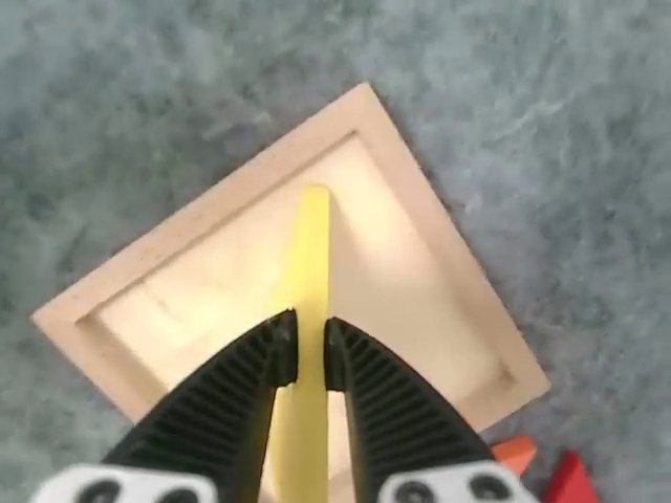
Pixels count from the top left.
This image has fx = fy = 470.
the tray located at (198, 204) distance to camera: 0.13 meters
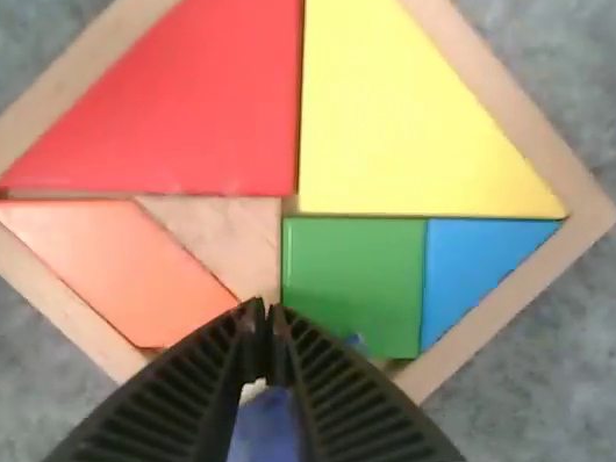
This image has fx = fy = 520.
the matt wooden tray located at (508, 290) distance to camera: 0.14 meters
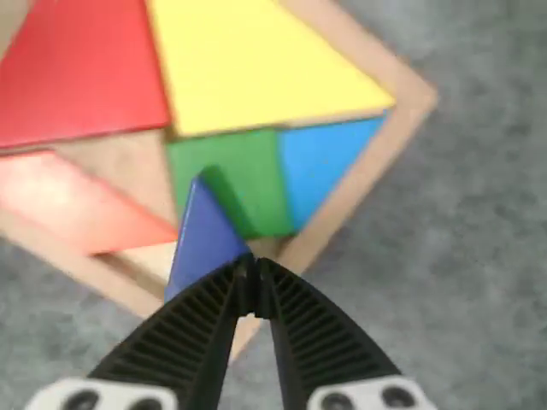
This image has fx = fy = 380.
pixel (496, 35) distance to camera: 0.12 meters
